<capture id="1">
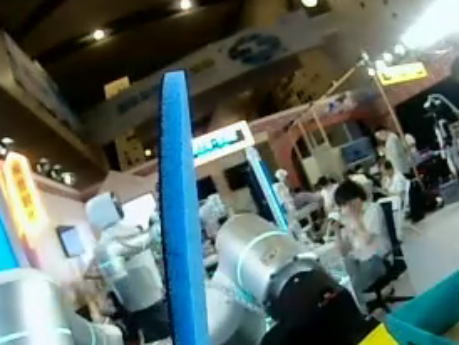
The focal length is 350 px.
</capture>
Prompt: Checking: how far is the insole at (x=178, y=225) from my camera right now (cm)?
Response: I'd estimate 8 cm.

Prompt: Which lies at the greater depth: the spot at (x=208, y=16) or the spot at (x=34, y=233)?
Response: The spot at (x=208, y=16) is the farther one.

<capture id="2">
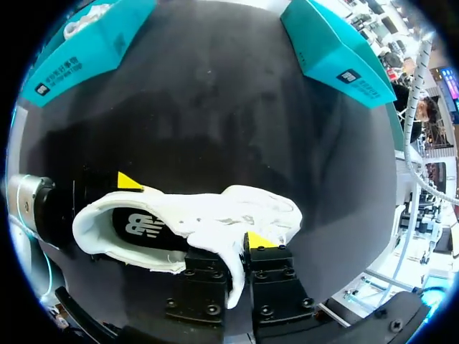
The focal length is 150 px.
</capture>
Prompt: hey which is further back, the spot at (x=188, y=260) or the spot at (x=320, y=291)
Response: The spot at (x=320, y=291) sits farther back.

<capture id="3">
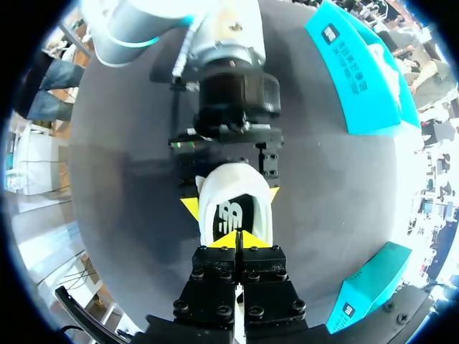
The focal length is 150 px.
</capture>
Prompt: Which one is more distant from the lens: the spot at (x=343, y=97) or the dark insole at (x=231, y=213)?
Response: The spot at (x=343, y=97) is farther.

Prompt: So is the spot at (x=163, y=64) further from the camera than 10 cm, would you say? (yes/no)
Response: yes

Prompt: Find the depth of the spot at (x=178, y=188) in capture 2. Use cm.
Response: The depth is 21 cm.

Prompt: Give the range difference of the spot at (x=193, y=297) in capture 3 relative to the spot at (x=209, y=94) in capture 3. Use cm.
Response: About -4 cm.

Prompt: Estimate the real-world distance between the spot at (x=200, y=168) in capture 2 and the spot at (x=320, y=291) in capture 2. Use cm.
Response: Just about 46 cm.

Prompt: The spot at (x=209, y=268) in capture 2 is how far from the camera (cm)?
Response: That's 7 cm.

